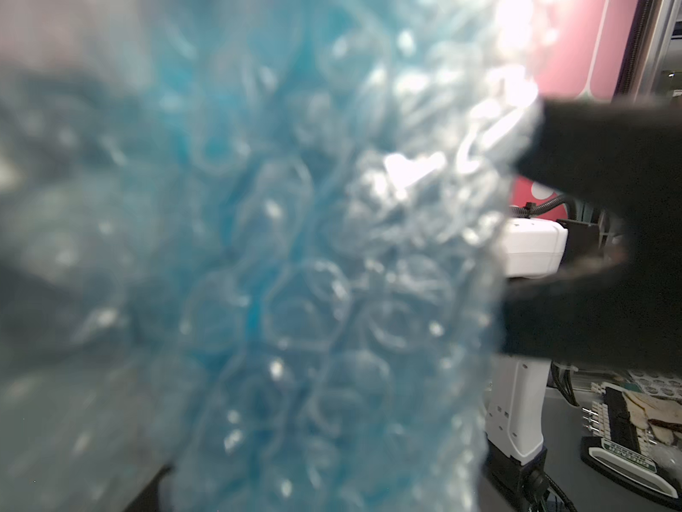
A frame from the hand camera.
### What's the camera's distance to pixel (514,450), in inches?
16.6 inches

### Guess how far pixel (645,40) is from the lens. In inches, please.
22.3 inches

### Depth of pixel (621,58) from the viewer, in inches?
23.0 inches

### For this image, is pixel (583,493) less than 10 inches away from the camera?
no

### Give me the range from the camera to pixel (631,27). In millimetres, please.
571 millimetres

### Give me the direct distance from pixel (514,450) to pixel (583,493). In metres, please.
0.229 metres

